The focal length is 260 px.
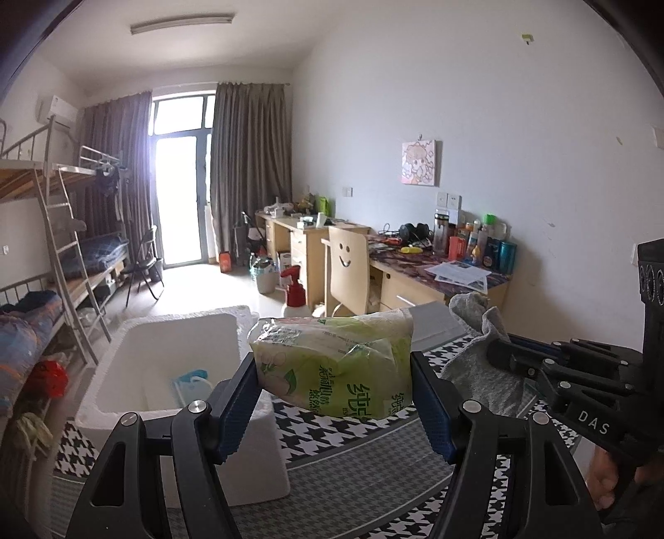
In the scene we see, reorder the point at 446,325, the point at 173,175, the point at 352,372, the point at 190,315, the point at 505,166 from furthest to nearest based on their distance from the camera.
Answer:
1. the point at 173,175
2. the point at 505,166
3. the point at 446,325
4. the point at 190,315
5. the point at 352,372

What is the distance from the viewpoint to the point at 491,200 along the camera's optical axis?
3.327 feet

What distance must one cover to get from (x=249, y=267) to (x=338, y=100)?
2.190m

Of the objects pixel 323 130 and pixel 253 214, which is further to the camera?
pixel 253 214

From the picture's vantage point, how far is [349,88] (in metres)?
1.786

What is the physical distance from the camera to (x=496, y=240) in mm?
990

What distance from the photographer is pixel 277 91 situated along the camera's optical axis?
2.800 metres

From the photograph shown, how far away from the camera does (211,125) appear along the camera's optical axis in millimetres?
2723

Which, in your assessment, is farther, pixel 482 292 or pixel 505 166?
pixel 505 166

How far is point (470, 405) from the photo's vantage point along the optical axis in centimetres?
7.1

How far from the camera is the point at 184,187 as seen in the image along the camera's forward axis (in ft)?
9.451

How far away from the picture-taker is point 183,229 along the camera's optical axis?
3064 mm

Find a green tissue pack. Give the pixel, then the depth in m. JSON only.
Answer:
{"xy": [337, 365], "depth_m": 0.095}

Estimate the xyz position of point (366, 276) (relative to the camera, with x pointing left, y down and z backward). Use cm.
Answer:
(-14.2, -5.4, -109.5)

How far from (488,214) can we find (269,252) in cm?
224.9

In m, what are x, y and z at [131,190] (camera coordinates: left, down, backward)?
(2.564, -1.248, -2.303)

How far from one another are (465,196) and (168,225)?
3492 millimetres

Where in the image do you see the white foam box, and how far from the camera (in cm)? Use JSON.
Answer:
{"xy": [167, 351], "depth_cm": 24.4}

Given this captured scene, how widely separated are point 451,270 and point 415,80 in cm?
128.7
